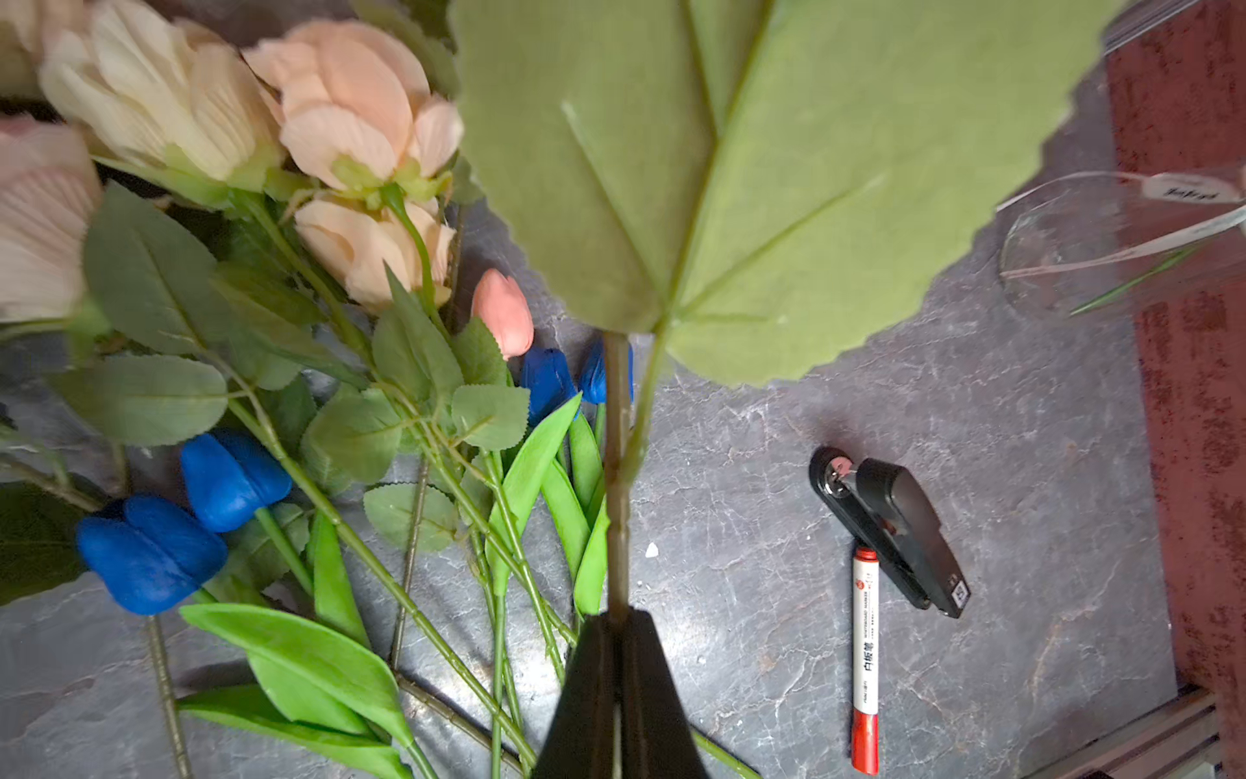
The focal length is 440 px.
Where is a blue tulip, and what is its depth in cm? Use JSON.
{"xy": [153, 556], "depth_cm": 16.8}
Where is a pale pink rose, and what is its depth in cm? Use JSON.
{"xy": [361, 109], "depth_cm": 17.2}
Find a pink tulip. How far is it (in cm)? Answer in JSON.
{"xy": [500, 304], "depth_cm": 23.4}
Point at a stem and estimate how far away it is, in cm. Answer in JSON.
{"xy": [270, 526], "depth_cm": 19.8}
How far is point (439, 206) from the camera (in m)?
0.22
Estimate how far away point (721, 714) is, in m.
0.29
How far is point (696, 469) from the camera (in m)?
0.30
